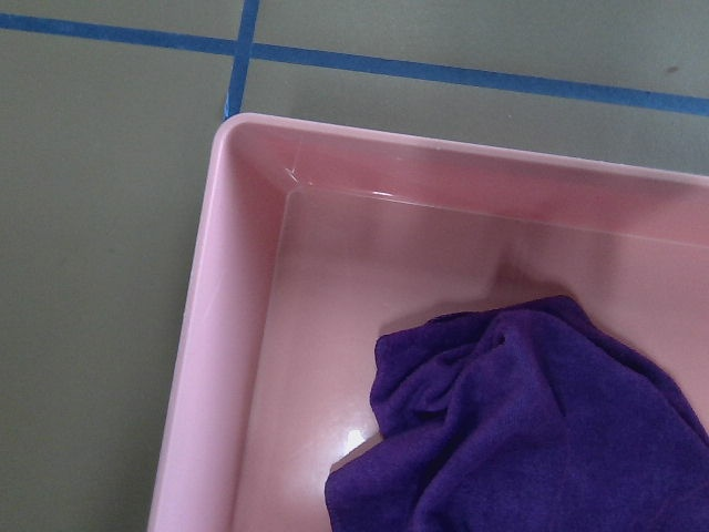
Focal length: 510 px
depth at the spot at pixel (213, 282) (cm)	22.9
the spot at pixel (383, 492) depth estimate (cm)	28.9
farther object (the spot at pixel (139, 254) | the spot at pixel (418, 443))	spot at pixel (139, 254)
